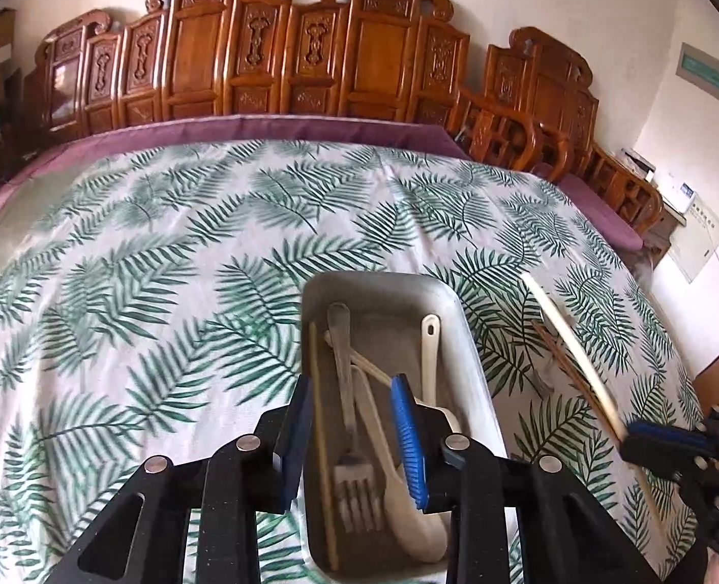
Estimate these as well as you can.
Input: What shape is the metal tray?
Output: Rectangular with rounded corners
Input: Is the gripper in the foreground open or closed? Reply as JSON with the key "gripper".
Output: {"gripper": "open"}
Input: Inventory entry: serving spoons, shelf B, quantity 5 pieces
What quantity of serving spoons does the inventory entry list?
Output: The entry lists 5 pieces.
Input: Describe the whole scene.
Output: A gripper with black fingers and blue pads is held over a metal tray of utensils on a table. The table is covered with a white cloth printed with green leaves. Carved wooden seating stands behind it against a pale wall.
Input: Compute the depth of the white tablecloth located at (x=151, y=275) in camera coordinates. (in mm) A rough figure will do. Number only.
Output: 270
